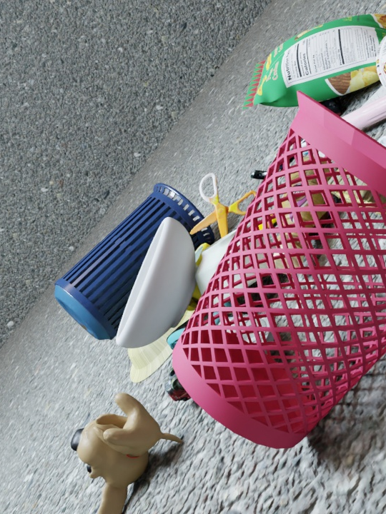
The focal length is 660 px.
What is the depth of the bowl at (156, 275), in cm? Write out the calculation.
Edges: (179, 221), (129, 348)
True size ~ 17.6 cm
Size in the image = sqrt((179 - 129)**2 + (348 - 221)**2) = 136 px
Depth = focal length * true size / size in the image = 660 * 17.6 / 136 = 85.4 cm
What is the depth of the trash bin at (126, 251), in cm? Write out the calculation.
Edges: (191, 201), (74, 319)
True size ~ 27.1 cm
Size in the image = sqrt((191 - 74)**2 + (319 - 201)**2) = 166 px
Depth = focal length * true size / size in the image = 660 * 27.1 / 166 = 107.7 cm
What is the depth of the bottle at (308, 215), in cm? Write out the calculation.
Edges: (290, 158), (303, 266)
True size ~ 12.7 cm
Size in the image = sqrt((303 - 290)**2 + (266 - 158)**2) = 109 px
Depth = focal length * true size / size in the image = 660 * 12.7 / 109 = 76.9 cm
